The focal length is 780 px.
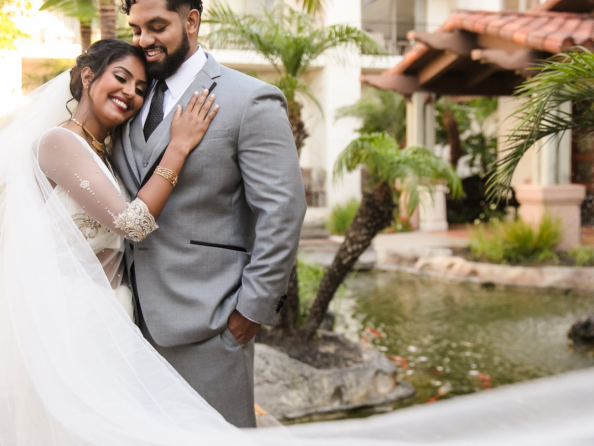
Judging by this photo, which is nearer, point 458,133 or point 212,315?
point 212,315

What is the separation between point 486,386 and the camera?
22.0 feet

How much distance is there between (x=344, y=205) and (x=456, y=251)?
624cm

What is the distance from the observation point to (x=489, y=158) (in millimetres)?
21305

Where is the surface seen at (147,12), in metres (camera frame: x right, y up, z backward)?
(-0.50, 0.70, -2.59)

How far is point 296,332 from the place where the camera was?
7.43 metres

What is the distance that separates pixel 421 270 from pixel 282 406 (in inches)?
300

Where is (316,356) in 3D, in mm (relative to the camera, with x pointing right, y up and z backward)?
(183, -1220, -7149)

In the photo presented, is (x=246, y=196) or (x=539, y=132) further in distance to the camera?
(x=539, y=132)

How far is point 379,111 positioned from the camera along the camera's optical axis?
67.9 ft

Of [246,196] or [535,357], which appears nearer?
[246,196]

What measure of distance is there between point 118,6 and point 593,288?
7.62m

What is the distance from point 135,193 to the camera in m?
2.69

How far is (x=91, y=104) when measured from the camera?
2653 mm

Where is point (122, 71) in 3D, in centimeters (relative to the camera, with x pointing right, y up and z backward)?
(-58, 50, -260)

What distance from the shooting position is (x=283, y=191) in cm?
256

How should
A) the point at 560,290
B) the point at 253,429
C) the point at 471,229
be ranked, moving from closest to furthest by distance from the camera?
the point at 253,429
the point at 560,290
the point at 471,229

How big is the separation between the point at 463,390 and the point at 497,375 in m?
0.52

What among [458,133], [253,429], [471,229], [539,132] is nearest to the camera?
[253,429]

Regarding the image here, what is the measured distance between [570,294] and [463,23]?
4695 mm

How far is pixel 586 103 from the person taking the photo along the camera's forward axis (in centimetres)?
603

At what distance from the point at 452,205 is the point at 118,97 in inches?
725

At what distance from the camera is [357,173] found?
73.6 feet
